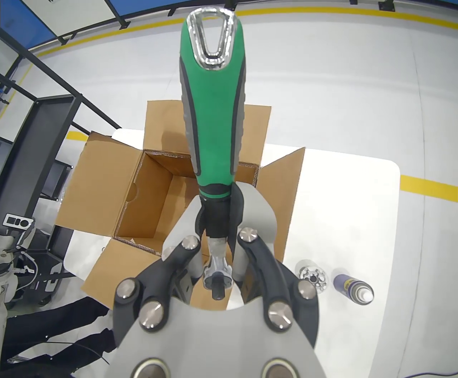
Taking depth into account, what's the distance between the ratchet seen at [211, 107] and the box seen at [103, 186]? (in cm)

41.6 cm

What's the depth of the box seen at [103, 186] in this frame? (in cm)

39.7 cm

how wide the small blue spray can seen at [352, 286] is? (in cm)

4.4 cm

Which one's further back, the ratchet seen at [211, 107] or the small blue spray can seen at [352, 286]?

the small blue spray can

